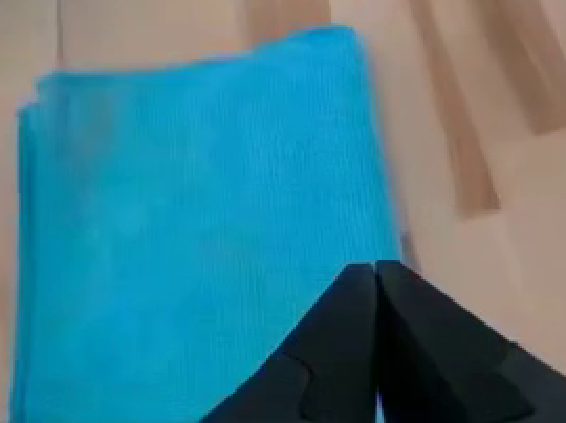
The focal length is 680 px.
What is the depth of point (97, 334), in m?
0.26
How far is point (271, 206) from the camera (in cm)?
27.2
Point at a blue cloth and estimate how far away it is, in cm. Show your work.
Position in the image: (204, 181)
Opposite edges: (20, 266), (390, 202)
Size in pixels = sqrt((390 - 20)^2 + (266 - 202)^2) = 375 px
Physical size ≈ 15.4 cm
Distance = focal length * physical size / size in pixels = 680 * 15.4 / 375 = 27.9 cm
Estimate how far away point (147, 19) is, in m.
0.33
